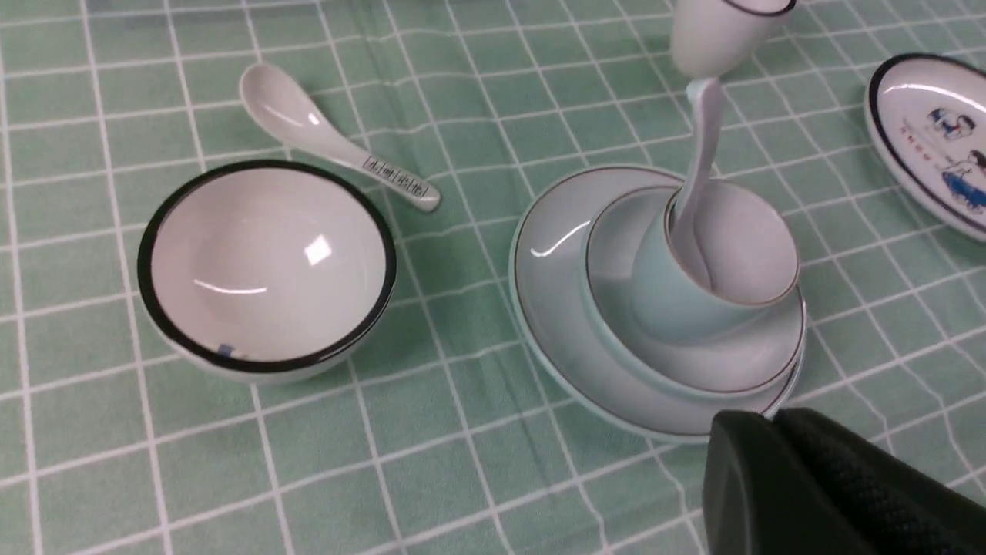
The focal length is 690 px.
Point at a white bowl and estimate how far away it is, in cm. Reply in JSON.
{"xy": [268, 260], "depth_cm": 34.8}
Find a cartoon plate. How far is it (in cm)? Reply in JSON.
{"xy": [926, 91], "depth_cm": 59.0}
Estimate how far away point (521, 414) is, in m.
0.369
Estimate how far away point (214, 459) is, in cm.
32.3
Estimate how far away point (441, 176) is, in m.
0.433
